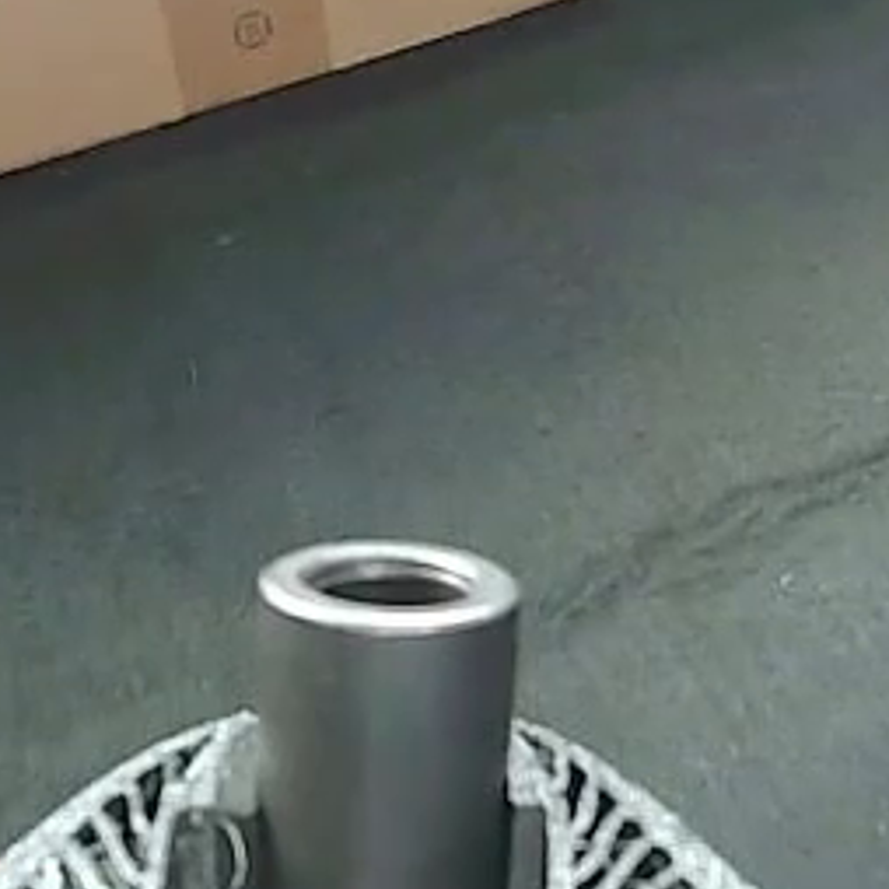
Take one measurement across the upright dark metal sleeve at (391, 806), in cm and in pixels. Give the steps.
Real span ≈ 1.9 cm
Opposite edges: (265, 805), (510, 808)
Apparent span = √((510 − 265)² + (808 − 805)²) = 245 px
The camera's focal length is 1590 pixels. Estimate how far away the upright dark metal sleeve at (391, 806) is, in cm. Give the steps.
Distance = focal length × real span / apparent span = 1590 × 1.9 / 245 = 12.3 cm
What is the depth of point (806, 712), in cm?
29.0
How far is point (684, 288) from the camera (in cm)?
36.5
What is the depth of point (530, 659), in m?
0.305
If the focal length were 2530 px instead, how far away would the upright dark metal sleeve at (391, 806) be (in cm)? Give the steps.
Distance = focal length × real span / apparent span = 2530 × 1.9 / 245 = 19.6 cm
